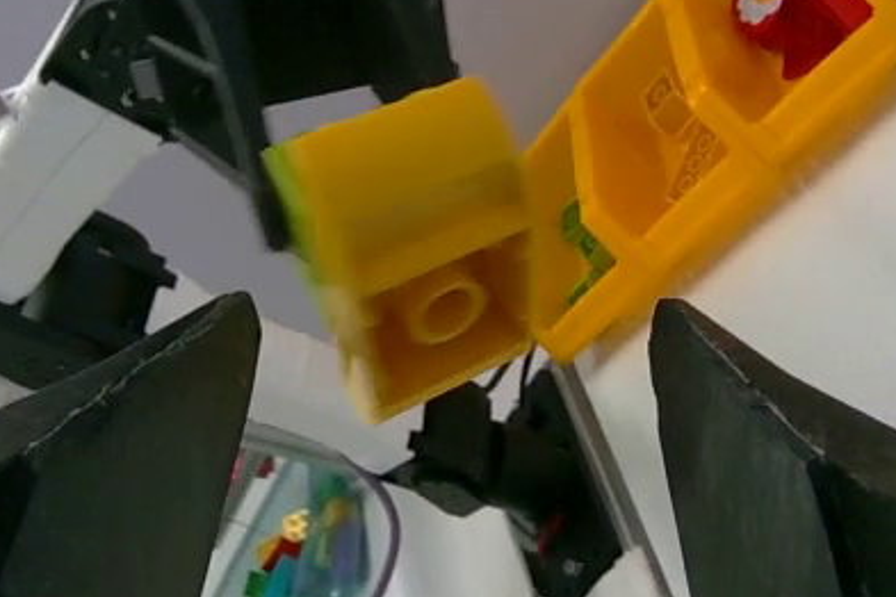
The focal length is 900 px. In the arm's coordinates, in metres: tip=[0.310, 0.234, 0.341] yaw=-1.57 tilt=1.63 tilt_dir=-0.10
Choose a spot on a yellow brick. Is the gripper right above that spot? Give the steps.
Yellow brick: at (420, 242)
Where the gripper would land: (450, 312)
Offset right in the image: about 0.005 m, after correcting for the viewing angle (in raw pixels, the point is left of the landing spot)
Offset up in the image: about 0.007 m
Image right, in the arm's axes = (cos(yaw), sin(yaw)) = (cos(-1.57), sin(-1.57)) = (0.001, -1.000)
Image up, in the arm's axes = (-sin(yaw), cos(yaw)) = (1.000, 0.001)
Move = offset right * image right + offset up * image up = 0.005 * (0.001, -1.000) + 0.007 * (1.000, 0.001) = (0.007, -0.005) m
New position = tip + move = (0.310, 0.234) + (0.007, -0.005) = (0.317, 0.229) m
Distance to move = sqrt(0.007^2 + (-0.005)^2) = 0.009 m
Lined up (within 0.02 m)? 0.009 < 0.02, so yes
